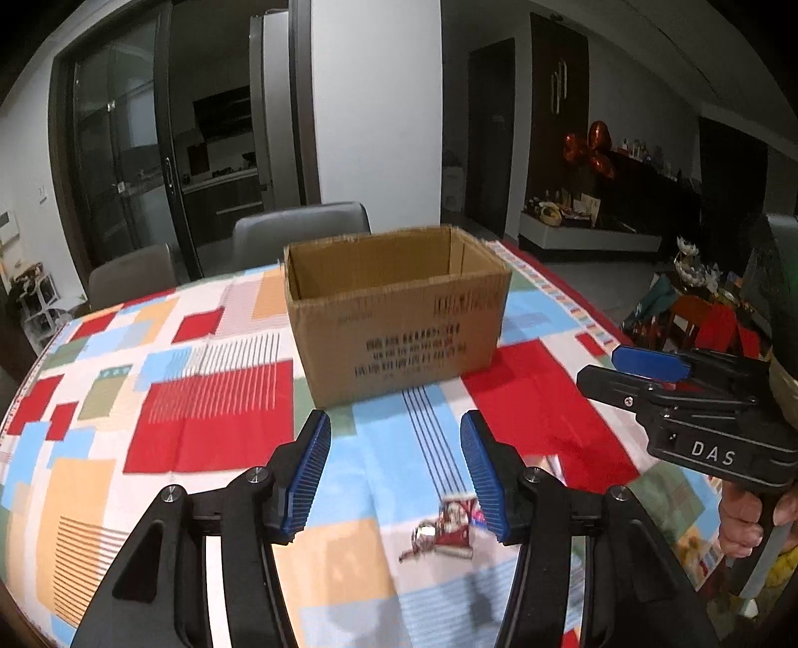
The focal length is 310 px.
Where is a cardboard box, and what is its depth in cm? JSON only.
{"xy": [403, 309], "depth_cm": 29.2}
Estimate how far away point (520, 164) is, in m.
2.238
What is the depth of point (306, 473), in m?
0.086
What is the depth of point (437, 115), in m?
1.159
